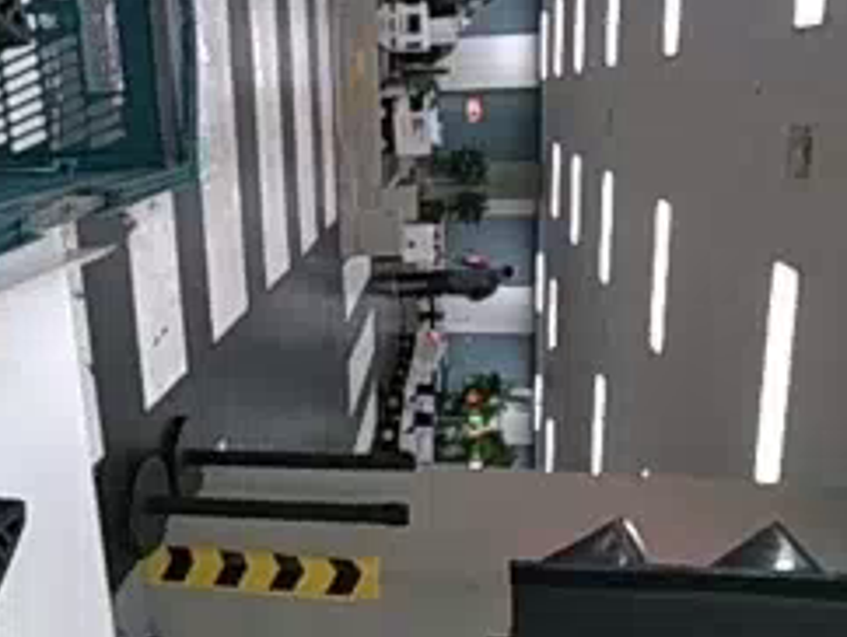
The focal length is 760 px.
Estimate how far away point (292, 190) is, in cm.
478.4
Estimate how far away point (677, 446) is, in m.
5.649
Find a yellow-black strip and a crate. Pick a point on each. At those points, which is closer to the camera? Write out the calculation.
Yellow-black strip: at (250, 572), depth ~ 246.4 cm
Crate: at (75, 103), depth ~ 45.7 cm
Comparison: 45.7 < 246.4
Answer: crate
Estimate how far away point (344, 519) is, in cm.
236.6
